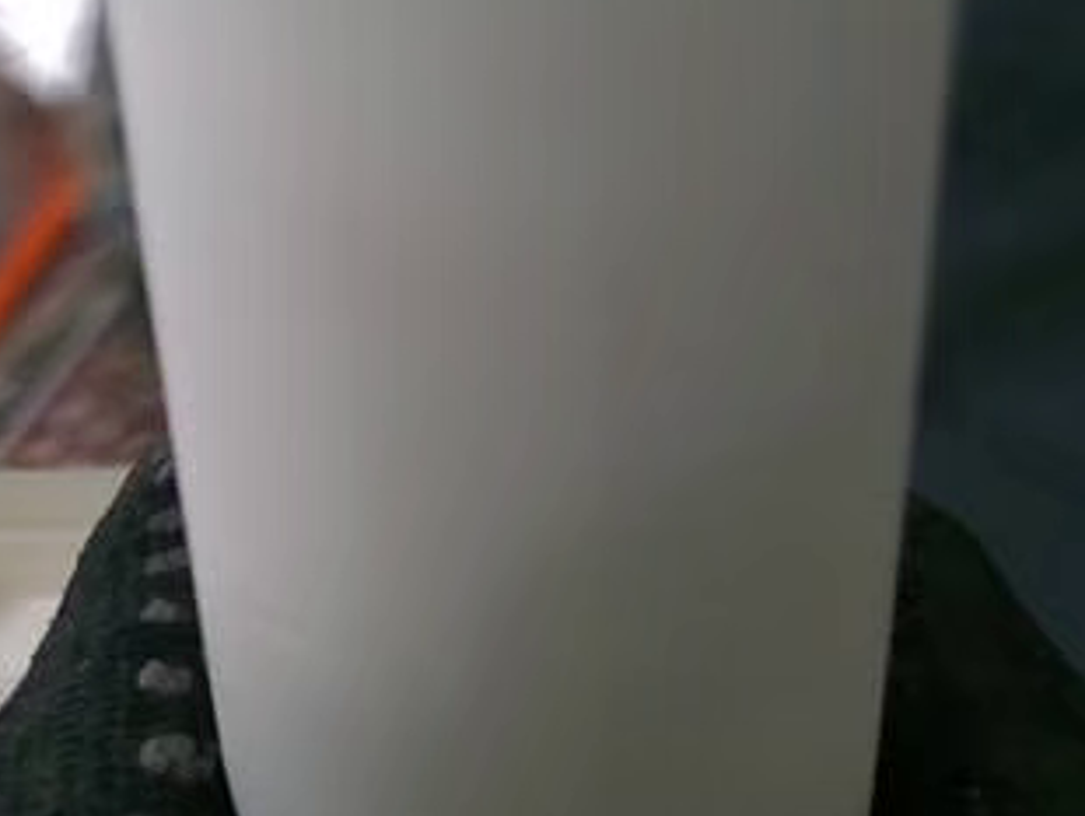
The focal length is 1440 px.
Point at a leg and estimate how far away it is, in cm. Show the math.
Location: (537, 337)
Opposite edges: (169, 374), (915, 374)
Size in pixels = 915 - 169 = 746 px
Actual size ≈ 3.0 cm
Distance from the camera = focal length × actual size / size in pixels = 1440 × 3.0 / 746 = 5.8 cm
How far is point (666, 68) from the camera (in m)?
0.054
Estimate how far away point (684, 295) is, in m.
0.055
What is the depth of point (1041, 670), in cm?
6.4
